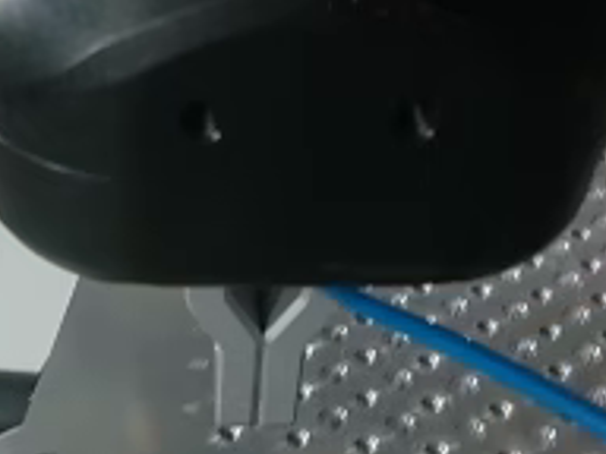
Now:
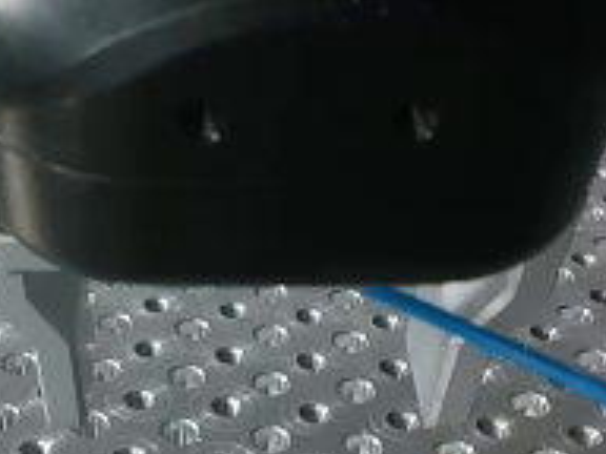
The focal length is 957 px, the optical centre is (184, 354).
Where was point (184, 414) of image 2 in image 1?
[563, 271]
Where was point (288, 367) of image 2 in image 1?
out of view
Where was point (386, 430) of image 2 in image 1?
out of view
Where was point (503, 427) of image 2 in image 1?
out of view
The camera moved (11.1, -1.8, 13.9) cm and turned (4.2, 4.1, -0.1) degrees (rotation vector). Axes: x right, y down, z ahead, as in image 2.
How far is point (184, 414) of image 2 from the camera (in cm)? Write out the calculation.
Same point in image 1: (563, 271)
Lens distortion: small
Corrected for the turn = (563, 271) rotated by (-4.2, -4.1, 0.1) degrees = (485, 343)
Parallax in x = 485 - 184 = 301 px
Pixels from centre = 485 - 184 = 301 px
Depth = (focal length * move right - pixels from centre * move ahead) / parallax = (957 * 11.1 - 301 * 13.9) / 301 = (10622.7 - 4183.9) / 301 = 6438.8 / 301 = 21.4 cm
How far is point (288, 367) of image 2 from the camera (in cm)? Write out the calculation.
Same point in image 1: out of view, so can't triangulate
Depth ~ 23.1 cm
